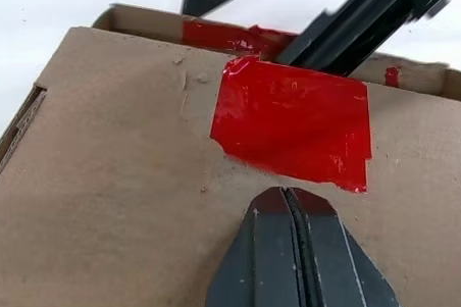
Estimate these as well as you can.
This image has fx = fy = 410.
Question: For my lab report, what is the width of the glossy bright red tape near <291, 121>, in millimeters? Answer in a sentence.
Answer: Width-wise, the glossy bright red tape near <291, 121> comes in at 47 mm.

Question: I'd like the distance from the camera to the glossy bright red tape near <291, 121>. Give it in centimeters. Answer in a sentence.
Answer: The range from the camera to the glossy bright red tape near <291, 121> is 12.1 cm.

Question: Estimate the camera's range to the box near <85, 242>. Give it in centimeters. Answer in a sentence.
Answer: Along the camera's viewing axis, the box near <85, 242> is 9.5 cm out.

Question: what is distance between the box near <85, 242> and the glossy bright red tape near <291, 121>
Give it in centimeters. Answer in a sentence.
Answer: The actual distance between the box near <85, 242> and the glossy bright red tape near <291, 121> is close to 6.5 cm.

